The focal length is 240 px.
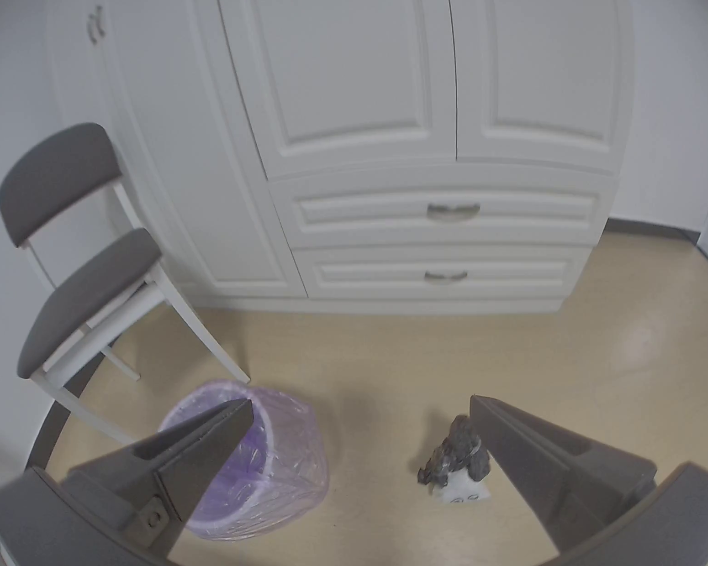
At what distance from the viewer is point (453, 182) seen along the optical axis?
42.4 centimetres

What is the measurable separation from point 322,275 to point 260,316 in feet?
1.075

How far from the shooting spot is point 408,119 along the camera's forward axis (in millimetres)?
369

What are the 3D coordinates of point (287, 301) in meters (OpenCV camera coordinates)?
(-0.222, 0.060, 0.771)

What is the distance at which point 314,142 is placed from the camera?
0.422 m

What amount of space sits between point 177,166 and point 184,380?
641 millimetres

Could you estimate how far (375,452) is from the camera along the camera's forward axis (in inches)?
17.32

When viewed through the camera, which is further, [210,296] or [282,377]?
[210,296]

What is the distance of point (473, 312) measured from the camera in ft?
2.178

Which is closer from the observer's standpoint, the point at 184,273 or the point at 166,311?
the point at 184,273

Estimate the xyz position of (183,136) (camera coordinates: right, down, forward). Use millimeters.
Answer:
(-403, -345, 428)

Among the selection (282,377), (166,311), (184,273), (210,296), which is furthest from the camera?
(166,311)

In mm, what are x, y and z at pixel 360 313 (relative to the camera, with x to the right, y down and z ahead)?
(22, 98, 752)

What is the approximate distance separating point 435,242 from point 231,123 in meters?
0.521

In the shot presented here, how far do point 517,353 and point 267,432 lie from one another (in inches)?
24.44

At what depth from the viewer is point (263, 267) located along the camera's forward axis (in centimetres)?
67.2

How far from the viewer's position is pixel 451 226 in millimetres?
488

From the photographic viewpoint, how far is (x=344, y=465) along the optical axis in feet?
1.395

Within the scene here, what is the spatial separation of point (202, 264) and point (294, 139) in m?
0.529

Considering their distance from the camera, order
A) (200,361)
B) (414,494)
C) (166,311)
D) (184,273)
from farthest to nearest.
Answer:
(166,311)
(184,273)
(200,361)
(414,494)

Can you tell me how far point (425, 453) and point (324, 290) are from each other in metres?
0.495

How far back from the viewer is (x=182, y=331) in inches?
31.79

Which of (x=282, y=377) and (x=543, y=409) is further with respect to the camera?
(x=282, y=377)
